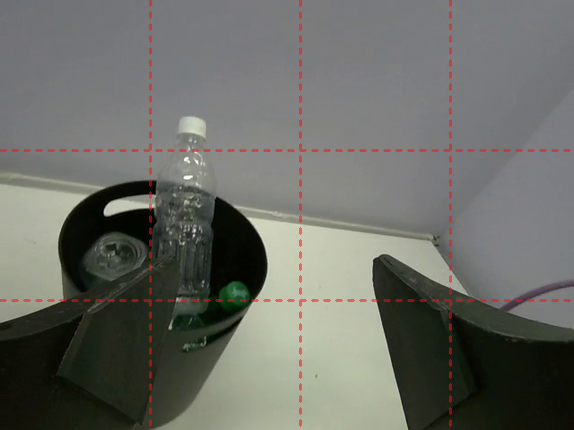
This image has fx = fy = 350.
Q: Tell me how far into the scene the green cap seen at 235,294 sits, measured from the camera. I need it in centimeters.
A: 37 centimetres
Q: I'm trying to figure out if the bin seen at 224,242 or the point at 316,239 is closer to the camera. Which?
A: the bin seen at 224,242
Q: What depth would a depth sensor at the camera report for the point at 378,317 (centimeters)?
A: 73 centimetres
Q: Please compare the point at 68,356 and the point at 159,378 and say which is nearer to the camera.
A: the point at 68,356
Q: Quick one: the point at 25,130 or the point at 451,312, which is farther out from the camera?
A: the point at 25,130
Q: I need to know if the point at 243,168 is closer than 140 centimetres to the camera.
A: yes
